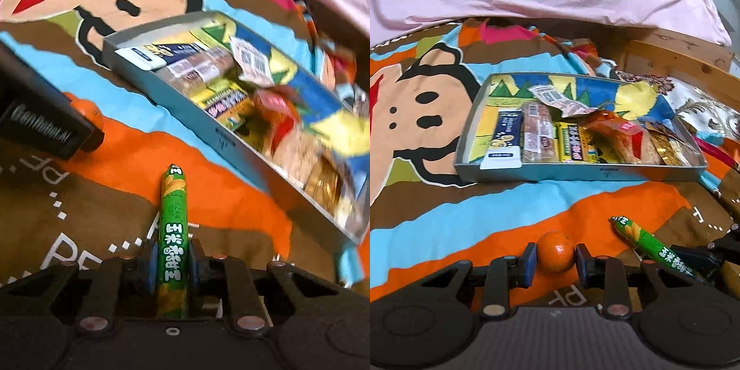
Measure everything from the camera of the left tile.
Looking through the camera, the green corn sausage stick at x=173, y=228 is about 14.6 cm away.
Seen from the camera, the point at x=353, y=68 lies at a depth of 48.8 cm.
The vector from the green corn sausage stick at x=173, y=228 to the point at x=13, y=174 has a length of 10.6 cm.
